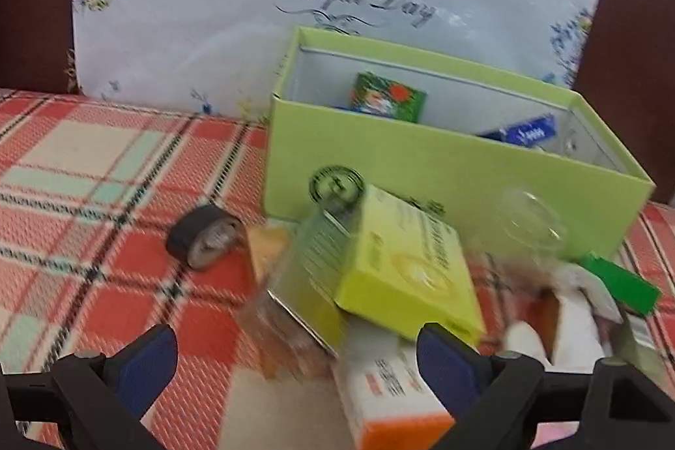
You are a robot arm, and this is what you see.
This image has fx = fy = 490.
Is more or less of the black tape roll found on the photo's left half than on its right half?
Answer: more
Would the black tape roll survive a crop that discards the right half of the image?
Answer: yes
